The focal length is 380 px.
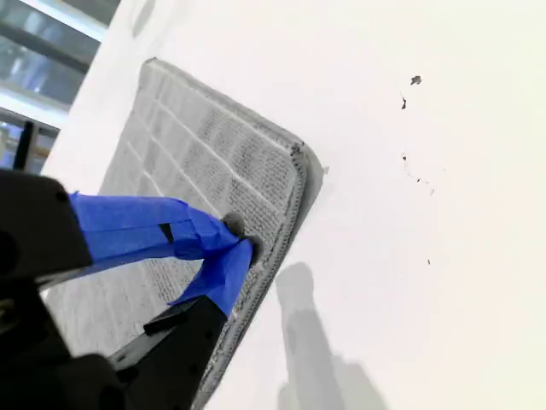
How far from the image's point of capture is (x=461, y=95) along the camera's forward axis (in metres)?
0.127

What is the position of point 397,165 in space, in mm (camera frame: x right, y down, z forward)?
(44, -14, 139)

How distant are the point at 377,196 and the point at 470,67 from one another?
0.169ft

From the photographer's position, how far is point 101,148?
51.1 cm

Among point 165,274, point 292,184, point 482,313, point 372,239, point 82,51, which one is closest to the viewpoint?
point 482,313

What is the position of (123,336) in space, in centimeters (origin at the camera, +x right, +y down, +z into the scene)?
(-10.5, 9.1, 26.6)

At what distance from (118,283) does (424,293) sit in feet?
0.831

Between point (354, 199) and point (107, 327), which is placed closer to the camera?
point (354, 199)

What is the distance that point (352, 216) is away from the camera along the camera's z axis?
0.149m

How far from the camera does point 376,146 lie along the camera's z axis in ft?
0.486

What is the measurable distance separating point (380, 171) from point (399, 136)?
0.047ft

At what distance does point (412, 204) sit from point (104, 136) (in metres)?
0.486

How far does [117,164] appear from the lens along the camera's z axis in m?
0.422

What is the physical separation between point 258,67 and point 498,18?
142 mm

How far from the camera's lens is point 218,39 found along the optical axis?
297mm

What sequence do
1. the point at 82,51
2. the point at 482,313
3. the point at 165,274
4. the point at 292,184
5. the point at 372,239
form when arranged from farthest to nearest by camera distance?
the point at 82,51, the point at 165,274, the point at 292,184, the point at 372,239, the point at 482,313

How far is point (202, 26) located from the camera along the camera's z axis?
0.333m

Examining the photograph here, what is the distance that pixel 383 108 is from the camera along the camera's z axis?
15.1 centimetres

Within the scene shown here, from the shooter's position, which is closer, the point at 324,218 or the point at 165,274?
the point at 324,218

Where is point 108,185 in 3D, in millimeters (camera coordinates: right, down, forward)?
(-183, -20, 423)

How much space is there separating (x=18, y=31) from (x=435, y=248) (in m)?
3.068

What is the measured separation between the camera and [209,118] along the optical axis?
10.38 inches

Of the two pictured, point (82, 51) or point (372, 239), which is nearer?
point (372, 239)
